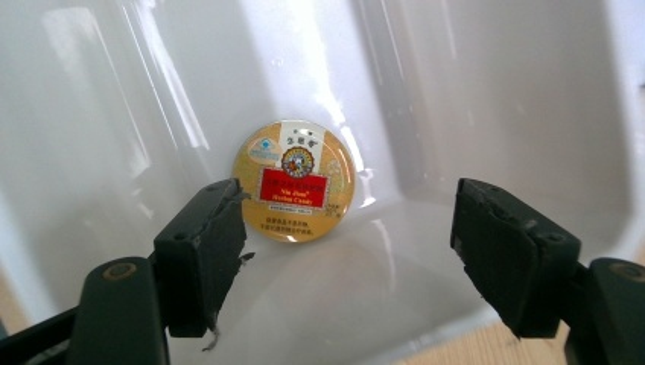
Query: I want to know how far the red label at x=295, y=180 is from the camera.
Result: 18.6 cm
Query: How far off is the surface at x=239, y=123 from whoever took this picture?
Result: 20.2 cm
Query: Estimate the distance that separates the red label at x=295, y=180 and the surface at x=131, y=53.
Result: 11.9 cm
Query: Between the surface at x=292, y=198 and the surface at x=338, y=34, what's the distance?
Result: 10.6 cm
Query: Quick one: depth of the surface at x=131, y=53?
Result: 18.7 cm
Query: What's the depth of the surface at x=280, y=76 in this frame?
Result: 20.3 cm
